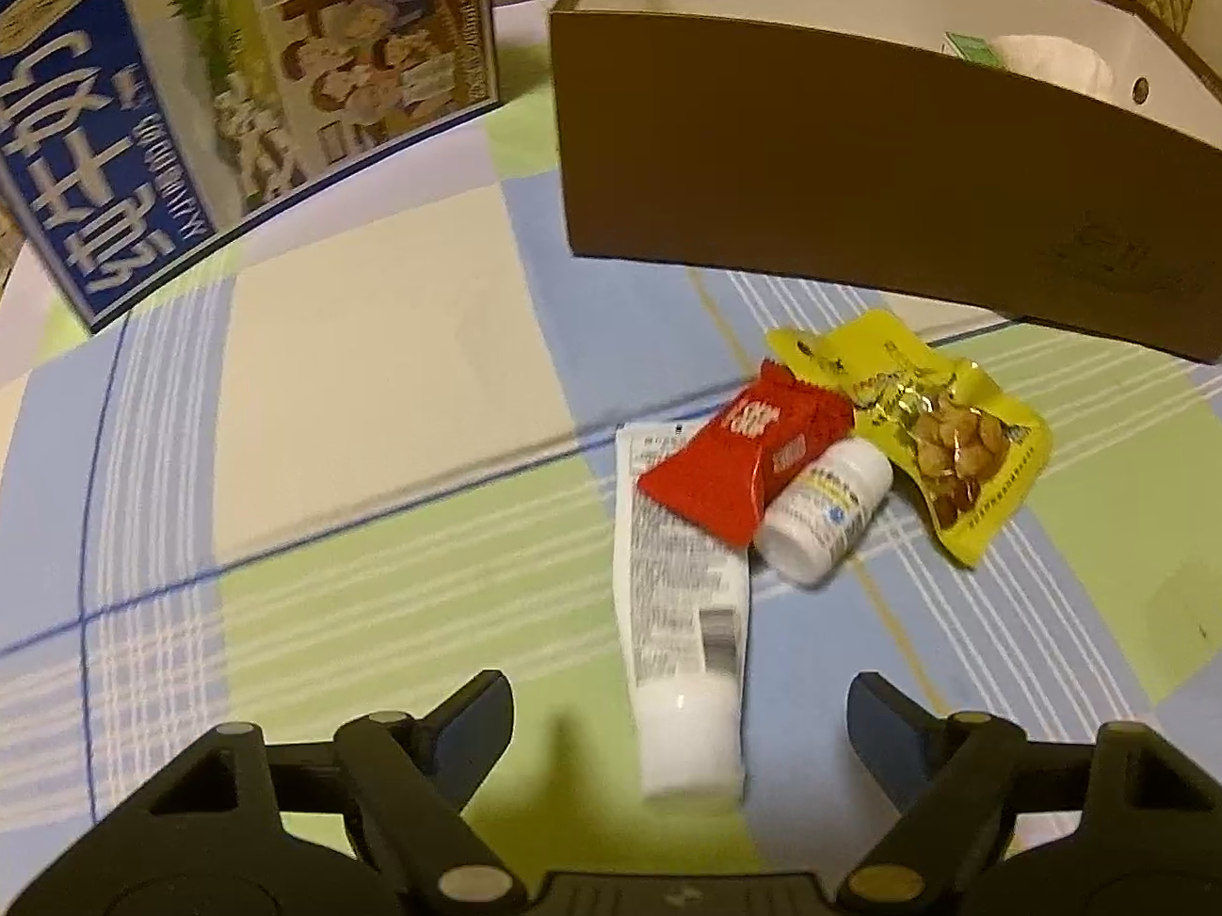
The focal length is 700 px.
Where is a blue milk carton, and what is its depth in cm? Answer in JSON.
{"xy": [192, 86], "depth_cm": 22.4}
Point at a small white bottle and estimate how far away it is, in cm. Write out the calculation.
Position in the image: (828, 505)
Edges: (771, 569), (884, 455)
Span in pixels = √((884 − 771)² + (569 − 455)²) = 161 px
Real span ≈ 5.3 cm
Depth = focal length × real span ÷ span in pixels = 700 × 5.3 ÷ 161 = 23.0 cm
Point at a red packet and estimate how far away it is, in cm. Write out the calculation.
Position in the image: (743, 462)
Edges: (685, 520), (810, 383)
Span in pixels = √((810 − 685)² + (520 − 383)²) = 185 px
Real span ≈ 6.1 cm
Depth = focal length × real span ÷ span in pixels = 700 × 6.1 ÷ 185 = 23.1 cm
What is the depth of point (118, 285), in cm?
26.5
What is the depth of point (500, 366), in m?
0.266
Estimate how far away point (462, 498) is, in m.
0.238
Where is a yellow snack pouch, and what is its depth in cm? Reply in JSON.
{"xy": [945, 425], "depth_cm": 24.0}
